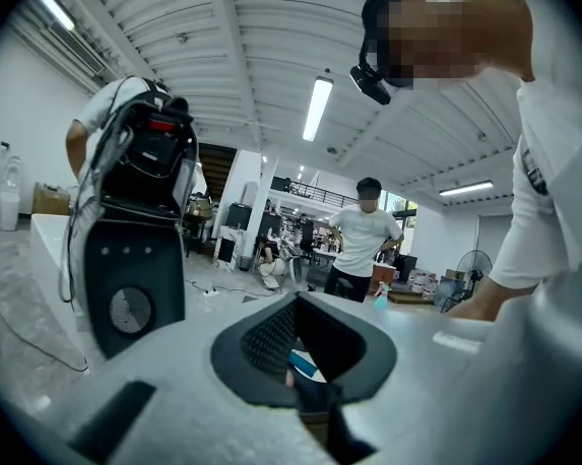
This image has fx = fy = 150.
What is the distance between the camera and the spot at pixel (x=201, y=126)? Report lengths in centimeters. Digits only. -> 285.9
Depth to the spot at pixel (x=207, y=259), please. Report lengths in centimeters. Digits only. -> 290.3
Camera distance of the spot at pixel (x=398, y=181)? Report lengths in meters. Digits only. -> 3.287
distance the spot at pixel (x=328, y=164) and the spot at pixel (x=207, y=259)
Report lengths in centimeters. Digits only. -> 338.1
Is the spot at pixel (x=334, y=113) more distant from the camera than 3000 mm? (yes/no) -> no
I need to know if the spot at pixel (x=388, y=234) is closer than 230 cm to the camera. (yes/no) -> yes
